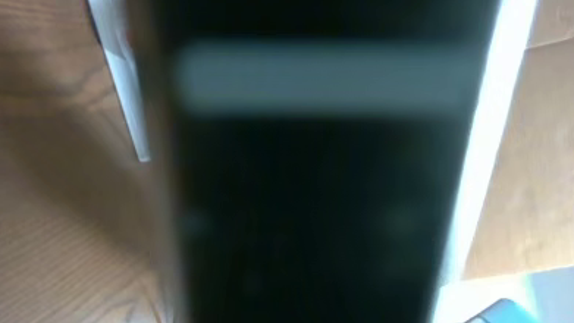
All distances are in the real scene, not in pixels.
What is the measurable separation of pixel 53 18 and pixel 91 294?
242 millimetres

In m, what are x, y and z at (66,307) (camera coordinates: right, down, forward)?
(-0.168, 0.111, 0.356)

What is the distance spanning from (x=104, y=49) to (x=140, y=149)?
0.353ft

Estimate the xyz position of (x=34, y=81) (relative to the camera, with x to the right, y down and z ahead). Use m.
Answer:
(-0.200, -0.063, 0.385)

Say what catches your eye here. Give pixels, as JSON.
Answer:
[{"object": "dark blurred slab", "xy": [320, 229]}]

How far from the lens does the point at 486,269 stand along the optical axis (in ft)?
2.99

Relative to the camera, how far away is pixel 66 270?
0.37 meters

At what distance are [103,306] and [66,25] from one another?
0.25m

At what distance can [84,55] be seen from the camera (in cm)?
46.1

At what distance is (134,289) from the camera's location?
0.45 metres

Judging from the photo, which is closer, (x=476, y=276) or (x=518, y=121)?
(x=518, y=121)

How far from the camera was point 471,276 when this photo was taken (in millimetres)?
921

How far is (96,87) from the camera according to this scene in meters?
0.47

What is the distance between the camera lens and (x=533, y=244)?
0.88 m

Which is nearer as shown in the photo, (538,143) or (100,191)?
(100,191)

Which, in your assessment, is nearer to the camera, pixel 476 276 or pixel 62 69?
pixel 62 69

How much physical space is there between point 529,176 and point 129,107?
0.70 metres

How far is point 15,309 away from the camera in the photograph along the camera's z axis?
1.014 ft
